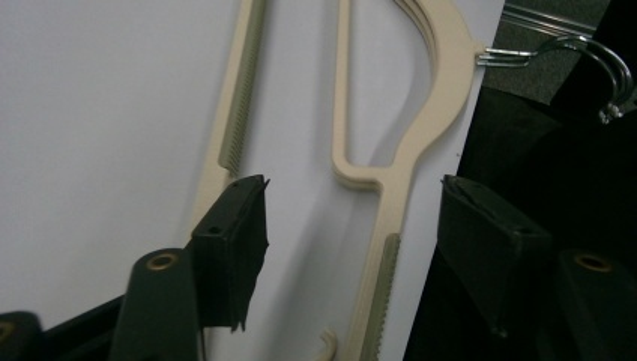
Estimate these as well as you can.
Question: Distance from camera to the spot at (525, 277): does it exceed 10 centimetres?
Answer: No.

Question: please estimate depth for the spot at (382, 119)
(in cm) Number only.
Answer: 16.9

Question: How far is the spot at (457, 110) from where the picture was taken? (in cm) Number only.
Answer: 16.5

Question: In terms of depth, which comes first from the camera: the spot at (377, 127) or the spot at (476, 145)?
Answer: spot at (377, 127)

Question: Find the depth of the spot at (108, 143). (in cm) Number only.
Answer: 16.6

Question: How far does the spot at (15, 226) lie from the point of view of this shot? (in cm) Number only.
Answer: 14.9

